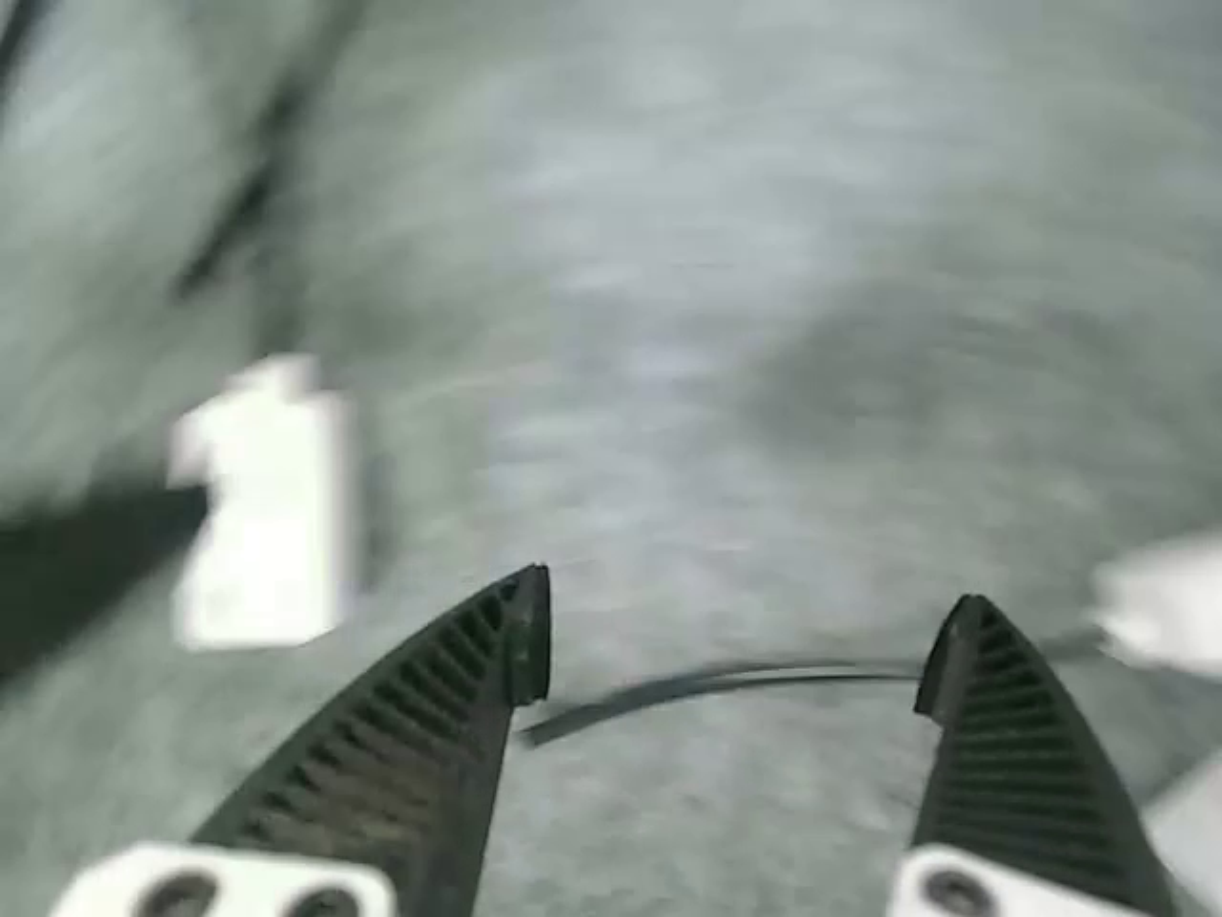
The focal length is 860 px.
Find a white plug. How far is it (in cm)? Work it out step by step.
Location: (270, 574)
Edges: (259, 364), (270, 647)
Size in pixels = √((270 - 259)² + (647 - 364)²) = 283 px
Real size ≈ 6.6 cm
Distance = focal length · real size / size in pixels = 860 · 6.6 / 283 = 20.1 cm
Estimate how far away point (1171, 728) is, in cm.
19.9
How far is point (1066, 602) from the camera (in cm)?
19.6
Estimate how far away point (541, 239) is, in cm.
18.9
